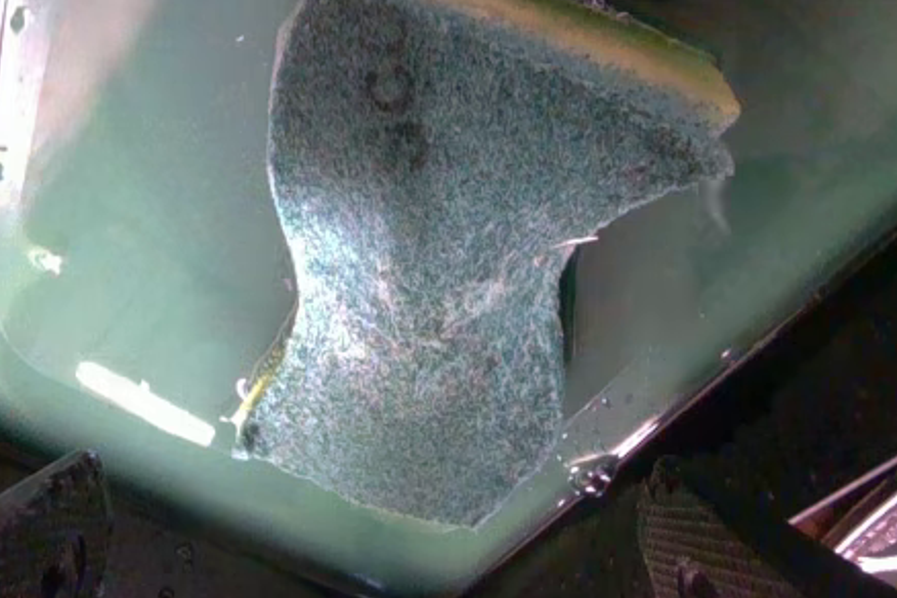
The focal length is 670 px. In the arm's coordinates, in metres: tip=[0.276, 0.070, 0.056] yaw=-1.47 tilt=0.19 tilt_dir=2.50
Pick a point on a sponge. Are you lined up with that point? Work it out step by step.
Sponge: pixel (433, 254)
Where the gripper would land: (392, 349)
Gap right in the picture ~ 0.005 m
Gap up in the picture ~ 0.023 m
Picture right, in the arm's axes = (cos(yaw), sin(yaw)) = (cos(-1.47), sin(-1.47)) = (0.101, -0.995)
Picture up, in the arm's axes = (-sin(yaw), cos(yaw)) = (0.995, 0.101)
Move = gap right * picture right + gap up * picture up = 0.005 * (0.101, -0.995) + 0.023 * (0.995, 0.101) = (0.023, -0.003) m
Target = tip + move = (0.276, 0.070) + (0.023, -0.003) = (0.299, 0.067) m
Distance to move = sqrt(0.023**2 + (-0.003)**2) = 0.023 m
Lined up (within 0.02 m)? 0.023 >= 0.02, so no
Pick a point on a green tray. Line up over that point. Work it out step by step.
Green tray: pixel (127, 193)
Where the gripper would land: (392, 349)
Gap right in the picture ~ -0.064 m
Gap up in the picture ~ 0.009 m
Picture right, in the arm's axes = (cos(yaw), sin(yaw)) = (cos(-1.47), sin(-1.47)) = (0.101, -0.995)
Picture up, in the arm's axes = (-sin(yaw), cos(yaw)) = (0.995, 0.101)
Move = gap right * picture right + gap up * picture up = -0.064 * (0.101, -0.995) + 0.009 * (0.995, 0.101) = (0.002, 0.065) m
Target = tip + move = (0.276, 0.070) + (0.002, 0.065) = (0.278, 0.135) m
Distance to move = sqrt(0.002**2 + 0.065**2) = 0.065 m
Lined up to begin with (within 0.02 m)? 0.065 >= 0.02, so no
